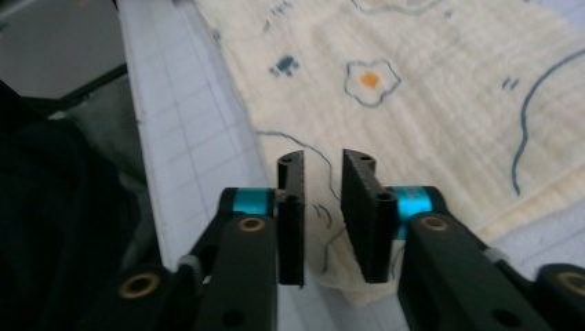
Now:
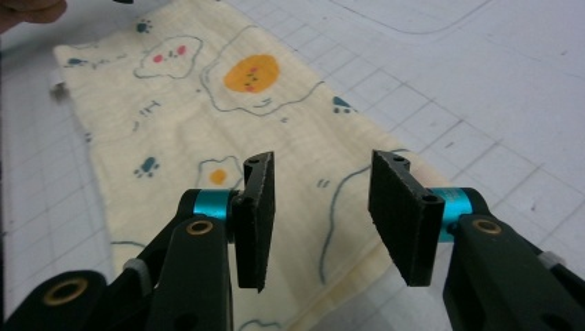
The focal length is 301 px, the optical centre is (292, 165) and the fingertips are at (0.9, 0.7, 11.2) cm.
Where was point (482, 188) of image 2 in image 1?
out of view
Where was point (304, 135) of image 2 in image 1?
[477, 28]
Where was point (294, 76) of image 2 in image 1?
out of view
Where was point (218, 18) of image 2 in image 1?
out of view
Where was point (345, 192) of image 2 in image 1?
[544, 93]
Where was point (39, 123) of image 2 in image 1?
[157, 25]
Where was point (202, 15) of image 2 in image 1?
out of view
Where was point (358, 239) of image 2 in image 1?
[569, 149]
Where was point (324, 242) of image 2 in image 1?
[516, 150]
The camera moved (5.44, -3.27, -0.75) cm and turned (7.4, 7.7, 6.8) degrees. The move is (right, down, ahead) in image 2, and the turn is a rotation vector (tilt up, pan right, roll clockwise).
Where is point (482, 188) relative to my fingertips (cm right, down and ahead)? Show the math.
Same point in image 1: out of view, so can't triangulate
Depth ≈ 13.0 cm
Right of the camera = (x − centre x) × depth / focal length = (482 − 292) × 13.0 / 301 = 8.2 cm
Down from the camera = (y − centre y) × depth / focal length = (188 − 165) × 13.0 / 301 = 1.0 cm
From the fingertips = (right, down, depth) − fingertips = (8.2, 1.0, 13.0) − (0.9, 0.7, 11.2) = (7.3, 0.3, 1.8) cm
Between the fingers? no
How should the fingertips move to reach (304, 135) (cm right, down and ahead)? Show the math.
Same point in image 1: (477, 28)
Lens distortion: small
With the camera's turn undone = (477, 28) rotated by (-7.4, -7.7, -6.8) degrees = (405, 63)
Shift in x = 405 − 304 = 101 px
Pixels from centre = 405 − 292 = 113 px
Depth = (focal length × move right − pixels from centre × move ahead) / shift = (301 × 5.44 − 113 × (-0.75)) / 101 = (1637.44 − (-84.75)) / 101 = 1722.19 / 101 = 17.1 cm
Right of the camera = (x − centre x) × depth / focal length = (304 − 292) × 17.1 / 301 = 0.7 cm
Down from the camera = (y − centre y) × depth / focal length = (135 − 165) × 17.1 / 301 = -1.7 cm
From the fingertips = (right, down, depth) − fingertips = (0.7, -1.7, 17.1) − (0.9, 0.7, 11.2) = (-0.2, -2.4, 5.9) cm
Between the fingers? no
